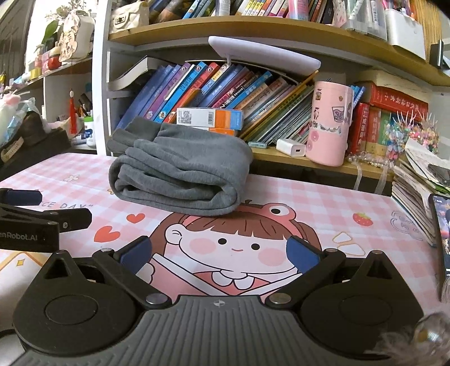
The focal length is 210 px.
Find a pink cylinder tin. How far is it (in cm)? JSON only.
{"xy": [329, 124], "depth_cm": 33.8}
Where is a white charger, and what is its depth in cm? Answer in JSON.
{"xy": [291, 148], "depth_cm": 39.5}
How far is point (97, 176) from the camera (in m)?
0.377
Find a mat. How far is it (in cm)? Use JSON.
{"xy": [281, 197], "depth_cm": 33.1}
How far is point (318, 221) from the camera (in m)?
0.266
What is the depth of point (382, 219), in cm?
26.6
